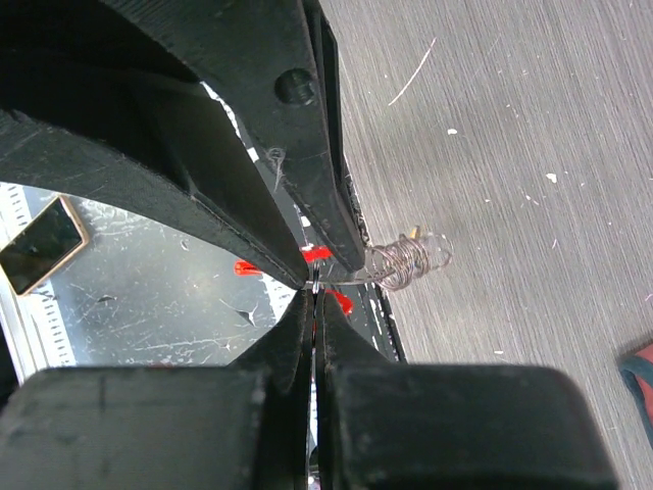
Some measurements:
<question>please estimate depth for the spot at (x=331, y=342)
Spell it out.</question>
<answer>nine centimetres</answer>
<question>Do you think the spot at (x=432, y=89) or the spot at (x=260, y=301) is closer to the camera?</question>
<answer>the spot at (x=432, y=89)</answer>
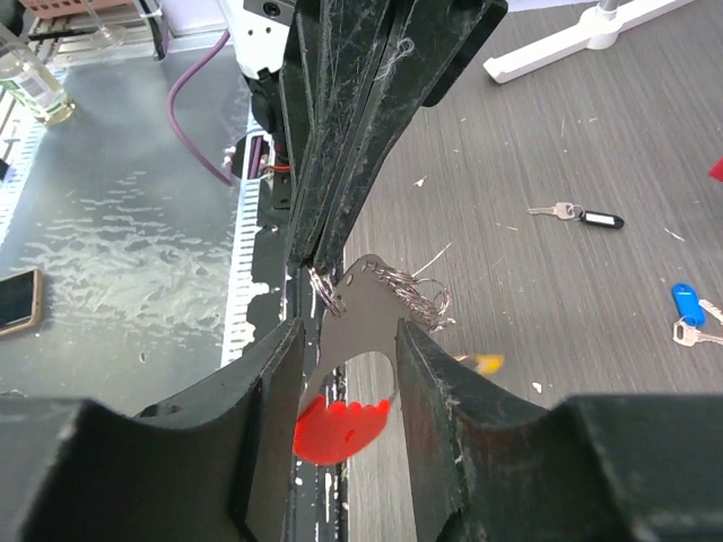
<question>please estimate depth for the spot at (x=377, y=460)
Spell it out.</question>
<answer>forty-two centimetres</answer>
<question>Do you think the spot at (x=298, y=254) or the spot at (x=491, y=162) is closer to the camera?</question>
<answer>the spot at (x=298, y=254)</answer>
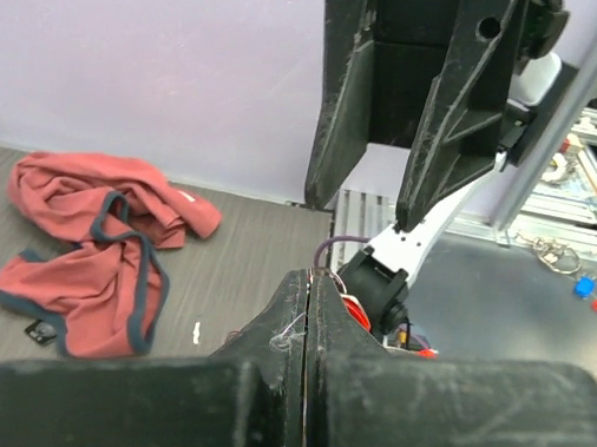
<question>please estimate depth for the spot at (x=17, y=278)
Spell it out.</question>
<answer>fifty-eight centimetres</answer>
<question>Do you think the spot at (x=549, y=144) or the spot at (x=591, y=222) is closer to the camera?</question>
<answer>the spot at (x=549, y=144)</answer>
